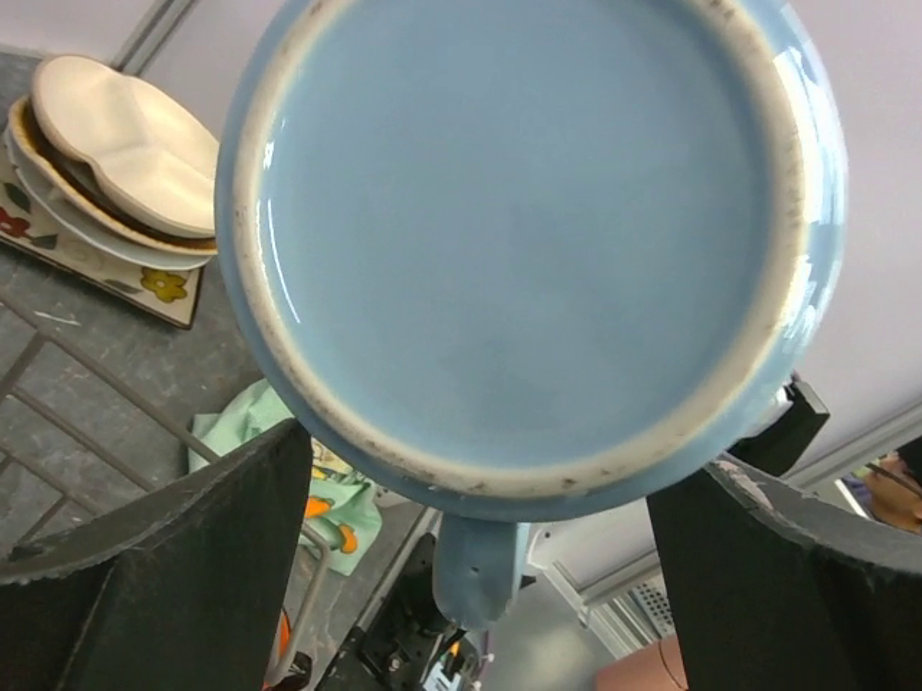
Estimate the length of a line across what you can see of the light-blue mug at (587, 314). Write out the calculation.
Actual size ≈ 9.1 cm
Endpoints: (236, 314), (821, 314)
Apparent size = 821 − 236 = 585 px
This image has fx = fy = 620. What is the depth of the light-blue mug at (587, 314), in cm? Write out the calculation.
Distance = focal length × actual size / apparent size = 620 × 9.1 / 585 = 9.6 cm
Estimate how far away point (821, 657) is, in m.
0.069
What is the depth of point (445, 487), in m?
0.100
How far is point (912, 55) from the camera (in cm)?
65.3
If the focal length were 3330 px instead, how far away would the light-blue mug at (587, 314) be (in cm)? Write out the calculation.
Distance = focal length × actual size / apparent size = 3330 × 9.1 / 585 = 51.8 cm
